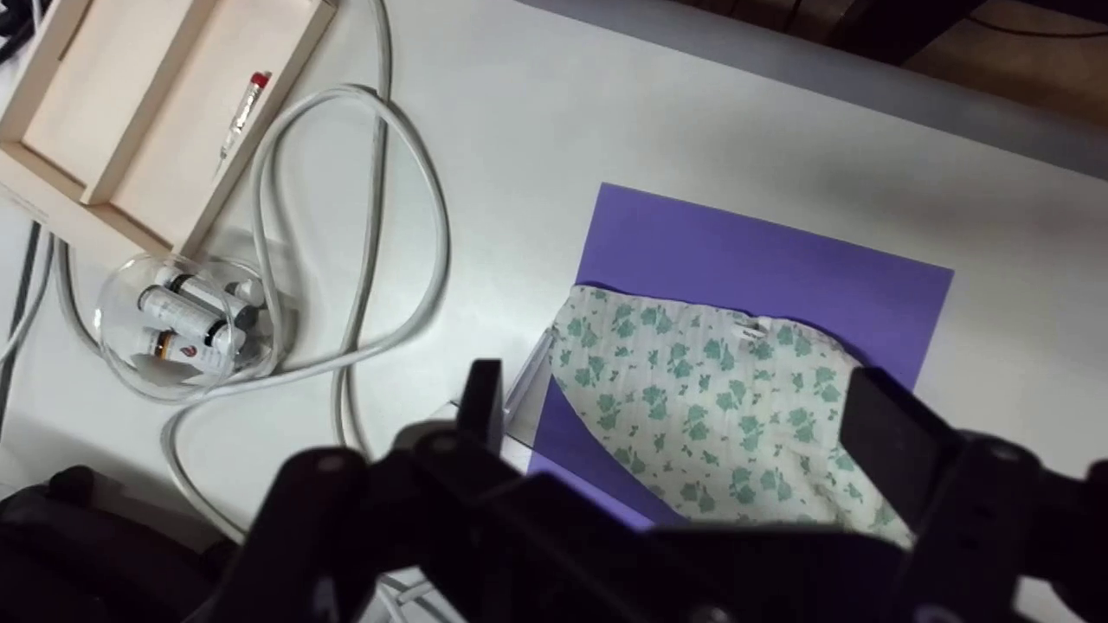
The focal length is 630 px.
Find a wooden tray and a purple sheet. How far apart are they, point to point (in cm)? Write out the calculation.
Wooden tray: at (148, 113), depth ~ 52.7 cm
Purple sheet: at (762, 251), depth ~ 46.8 cm
Gap in the image plane ~ 50.4 cm
Depth gap = 52.7 - 46.8 = 5.9 cm
Distance = sqrt(gap in the image plane**2 + depth gap**2) = sqrt(50.4**2 + 5.9**2) = 50.7 cm
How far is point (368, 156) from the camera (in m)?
0.51
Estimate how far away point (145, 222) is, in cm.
54.6
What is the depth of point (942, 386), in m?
0.46
